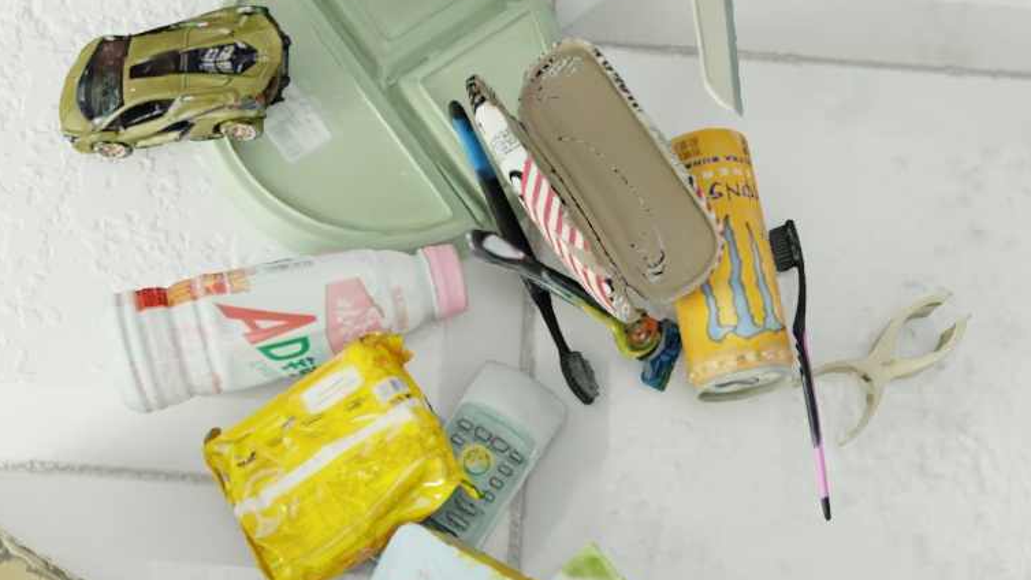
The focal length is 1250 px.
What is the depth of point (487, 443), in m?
0.692
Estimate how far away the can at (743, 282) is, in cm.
70.8
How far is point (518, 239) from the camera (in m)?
0.705
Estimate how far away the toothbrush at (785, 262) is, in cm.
70.2
